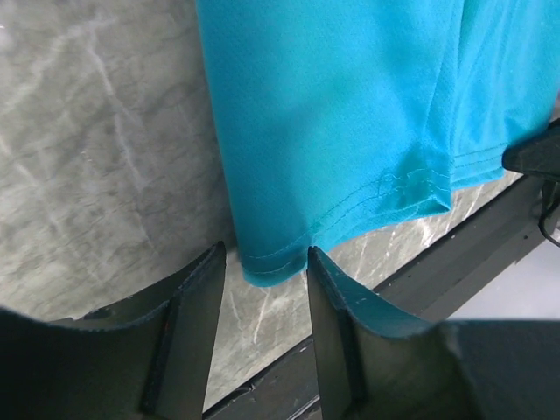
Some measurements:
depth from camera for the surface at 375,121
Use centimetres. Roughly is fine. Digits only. 15
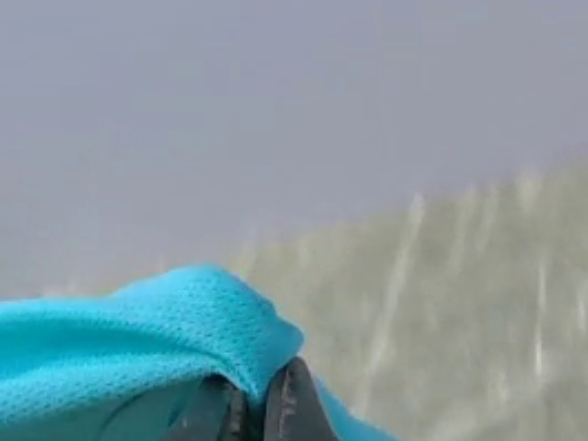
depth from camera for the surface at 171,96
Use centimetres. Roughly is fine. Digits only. 68
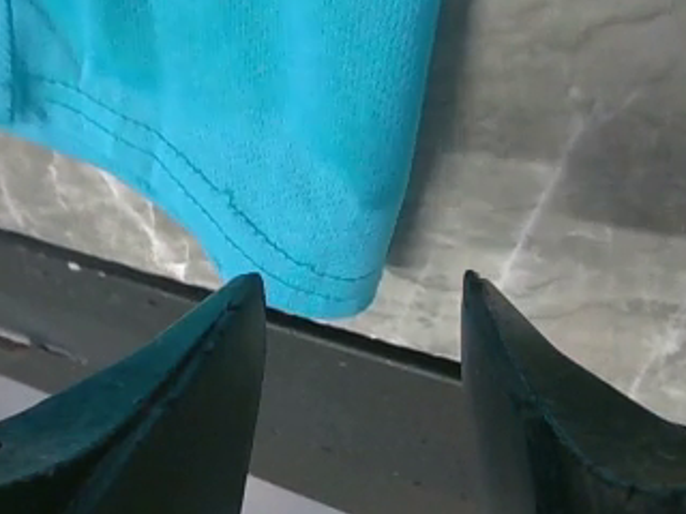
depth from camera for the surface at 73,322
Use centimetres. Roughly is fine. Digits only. 33
